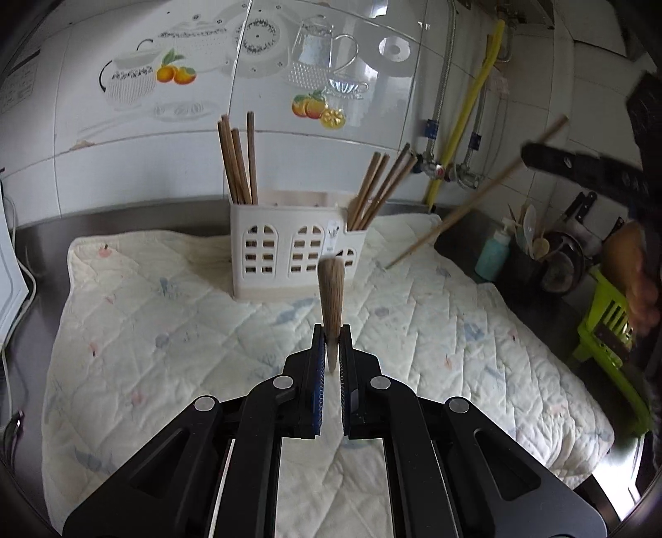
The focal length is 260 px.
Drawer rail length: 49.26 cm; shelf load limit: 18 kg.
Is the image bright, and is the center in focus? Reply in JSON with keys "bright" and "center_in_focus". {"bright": false, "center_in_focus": true}
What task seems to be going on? Chopsticks are being picked up and sorted into a white holder.
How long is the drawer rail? 49.26 cm
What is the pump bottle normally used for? It is normally used to dispense liquid such as soap.
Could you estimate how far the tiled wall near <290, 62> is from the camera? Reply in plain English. The estimated depth of the tiled wall near <290, 62> from the camera is 30.1 centimeters.
